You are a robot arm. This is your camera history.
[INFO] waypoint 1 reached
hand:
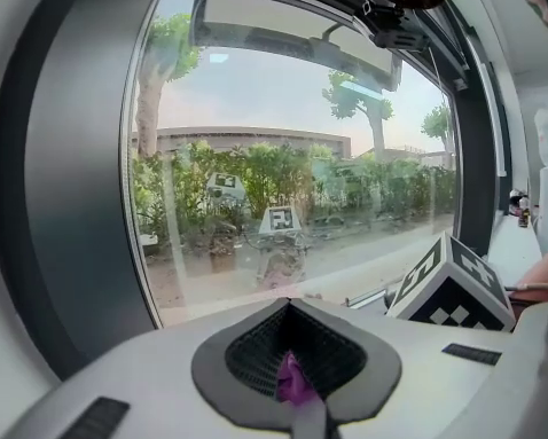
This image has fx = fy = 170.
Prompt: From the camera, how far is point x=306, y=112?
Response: 0.409 metres

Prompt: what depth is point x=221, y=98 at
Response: 0.340 metres

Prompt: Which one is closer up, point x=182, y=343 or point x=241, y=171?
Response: point x=182, y=343

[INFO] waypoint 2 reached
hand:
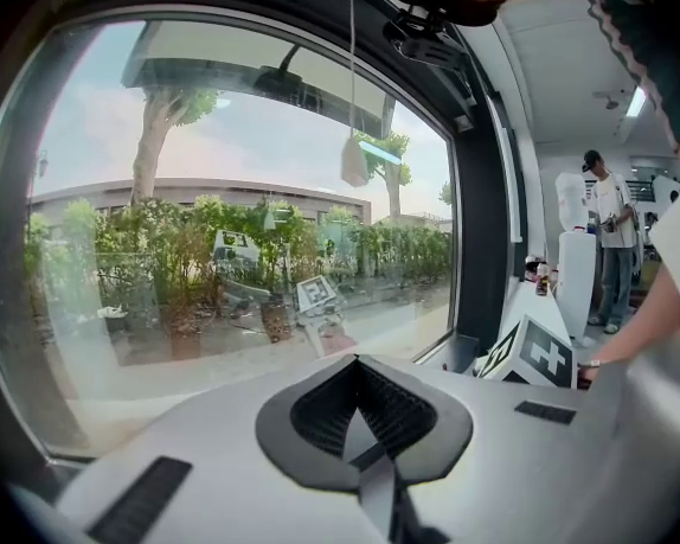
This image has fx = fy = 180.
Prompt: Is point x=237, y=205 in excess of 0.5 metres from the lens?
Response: nope

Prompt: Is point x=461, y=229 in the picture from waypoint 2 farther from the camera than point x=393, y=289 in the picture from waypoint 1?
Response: yep

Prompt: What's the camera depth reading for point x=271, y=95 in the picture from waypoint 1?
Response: 0.375 metres

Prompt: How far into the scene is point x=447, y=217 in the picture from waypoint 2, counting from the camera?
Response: 0.412 metres

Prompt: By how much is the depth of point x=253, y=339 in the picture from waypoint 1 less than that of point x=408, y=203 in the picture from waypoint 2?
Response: 0.279 metres

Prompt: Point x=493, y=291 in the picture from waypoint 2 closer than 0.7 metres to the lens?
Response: yep

